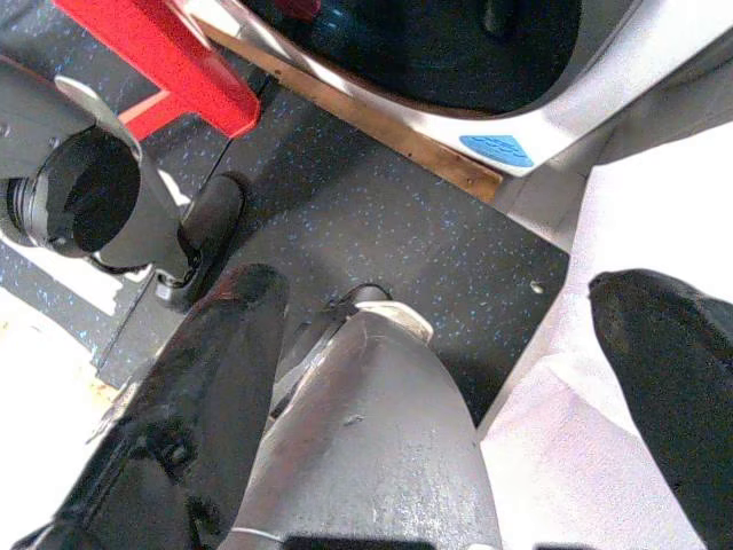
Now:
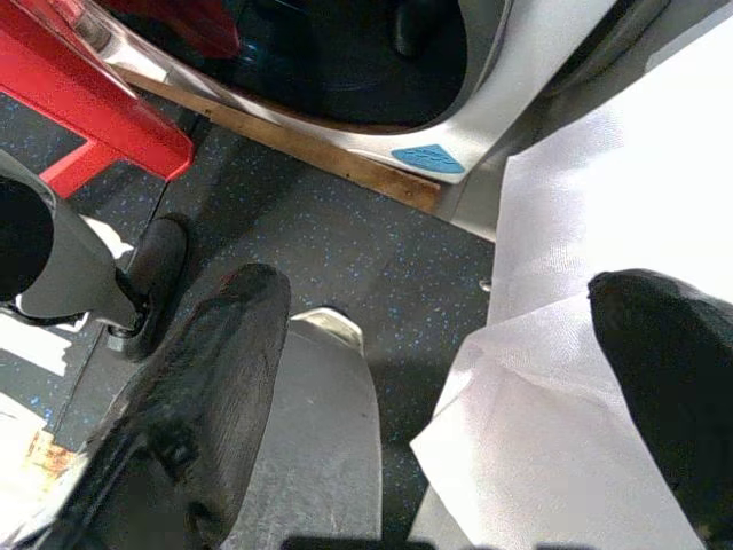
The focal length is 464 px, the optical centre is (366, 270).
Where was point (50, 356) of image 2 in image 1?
[103, 296]
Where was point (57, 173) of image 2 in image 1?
[129, 119]
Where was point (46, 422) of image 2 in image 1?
[92, 356]
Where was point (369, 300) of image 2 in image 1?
[415, 285]
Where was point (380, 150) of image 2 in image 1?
[448, 134]
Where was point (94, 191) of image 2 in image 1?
[159, 140]
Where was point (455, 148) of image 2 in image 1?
[529, 141]
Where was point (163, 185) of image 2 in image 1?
[226, 142]
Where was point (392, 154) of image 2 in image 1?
[460, 139]
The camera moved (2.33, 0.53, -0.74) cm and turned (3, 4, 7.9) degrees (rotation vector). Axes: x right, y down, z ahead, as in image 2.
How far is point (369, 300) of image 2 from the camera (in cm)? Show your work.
Match in image 1: (415, 285)
Lens distortion: small
With the camera's turn undone = (415, 285) rotated by (-3, -4, -7.9) degrees = (386, 305)
Parallax in x = 386 − 369 = 17 px
Pixels from centre = 386 − 366 = 20 px
Depth = (focal length × move right − pixels from centre × move ahead) / parallax = (464 × 2.33 − 20 × (-0.74)) / 17 = (1081.12 − (-14.8)) / 17 = 1095.92 / 17 = 64.5 cm
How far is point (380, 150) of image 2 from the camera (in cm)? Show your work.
Match in image 1: (448, 134)
Lens distortion: small
With the camera's turn undone = (448, 134) rotated by (-3, -4, -7.9) degrees = (397, 153)
Parallax in x = 397 − 380 = 17 px
Pixels from centre = 397 − 366 = 31 px
Depth = (focal length × move right − pixels from centre × move ahead) / parallax = (464 × 2.33 − 31 × (-0.74)) / 17 = (1081.12 − (-22.94)) / 17 = 1104.06 / 17 = 64.9 cm
